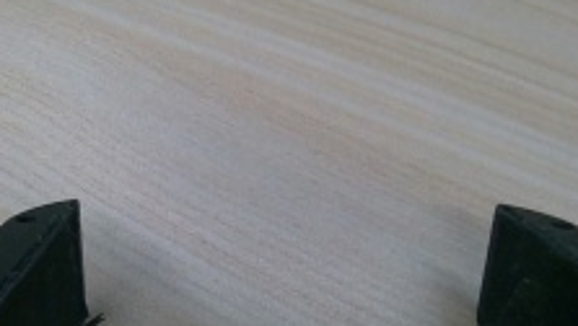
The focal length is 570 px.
point x=568, y=316 depth estimate	7.4 cm
point x=452, y=37 depth (from camera)	14.6 cm
point x=182, y=174 z distance from camera	11.7 cm
